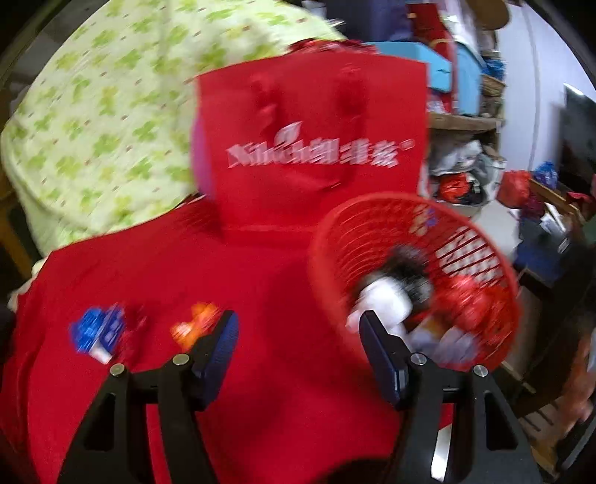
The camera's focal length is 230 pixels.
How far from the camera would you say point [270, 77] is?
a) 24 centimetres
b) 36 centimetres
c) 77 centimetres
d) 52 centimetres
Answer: a) 24 centimetres
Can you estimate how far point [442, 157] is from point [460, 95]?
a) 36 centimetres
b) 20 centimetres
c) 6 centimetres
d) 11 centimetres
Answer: a) 36 centimetres
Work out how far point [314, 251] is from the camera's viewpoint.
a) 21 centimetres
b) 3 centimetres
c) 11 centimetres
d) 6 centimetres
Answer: a) 21 centimetres
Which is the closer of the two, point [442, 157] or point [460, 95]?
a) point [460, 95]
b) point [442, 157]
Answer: a) point [460, 95]
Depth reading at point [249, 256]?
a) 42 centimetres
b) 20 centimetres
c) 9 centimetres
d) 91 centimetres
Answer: a) 42 centimetres
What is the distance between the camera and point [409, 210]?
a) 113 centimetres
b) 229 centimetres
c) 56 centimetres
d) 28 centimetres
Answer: d) 28 centimetres
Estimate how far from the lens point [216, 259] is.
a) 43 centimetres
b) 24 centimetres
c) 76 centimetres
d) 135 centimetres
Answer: a) 43 centimetres
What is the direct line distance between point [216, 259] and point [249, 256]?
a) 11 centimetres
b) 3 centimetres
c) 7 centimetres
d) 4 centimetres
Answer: c) 7 centimetres
